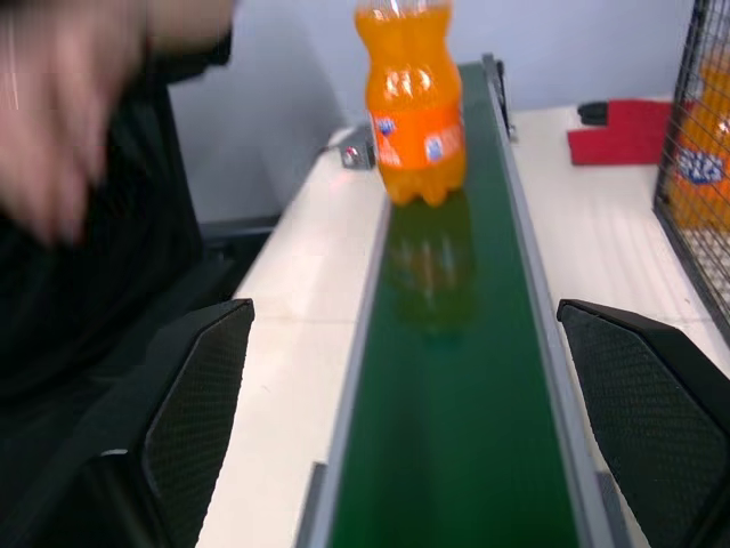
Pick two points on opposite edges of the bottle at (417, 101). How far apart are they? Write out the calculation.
True span ≈ 6.0 cm
Edges: (368, 108), (461, 96)
Span in pixels = √((461 - 368)² + (108 - 96)²) = 94 px
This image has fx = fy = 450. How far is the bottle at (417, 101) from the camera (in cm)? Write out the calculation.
Distance from the camera = focal length · true span / span in pixels = 450 · 6.0 / 94 = 28.7 cm
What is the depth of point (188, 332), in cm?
7.5
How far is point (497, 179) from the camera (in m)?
0.318
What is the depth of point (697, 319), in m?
0.277
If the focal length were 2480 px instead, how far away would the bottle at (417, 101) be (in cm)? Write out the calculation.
Distance from the camera = focal length · true span / span in pixels = 2480 · 6.0 / 94 = 158.3 cm
